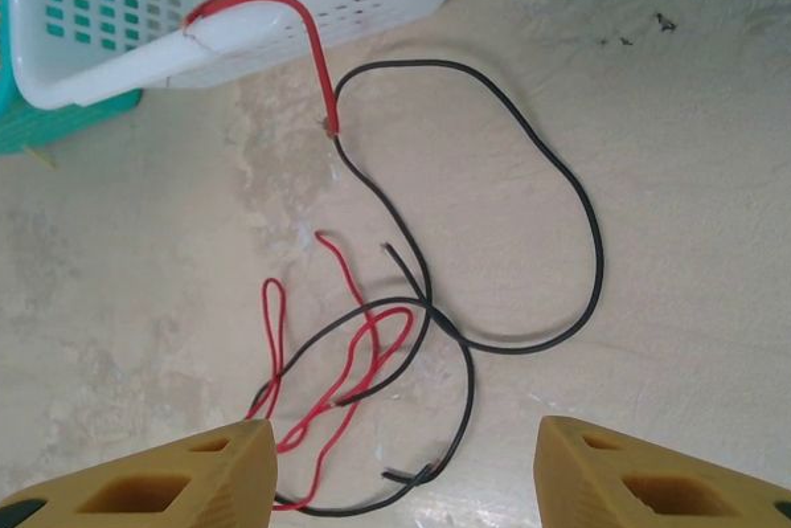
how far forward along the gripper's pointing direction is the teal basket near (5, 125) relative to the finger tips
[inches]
Estimated 11 in.

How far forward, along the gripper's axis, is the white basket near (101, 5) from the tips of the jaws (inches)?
The white basket near (101, 5) is 11 in ahead.

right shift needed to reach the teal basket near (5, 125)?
No.

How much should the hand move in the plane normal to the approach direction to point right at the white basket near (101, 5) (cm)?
You'd move 19 cm to the left and 7 cm up.

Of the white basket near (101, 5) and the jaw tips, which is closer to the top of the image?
The white basket near (101, 5) is nearer the top of the image than the jaw tips.

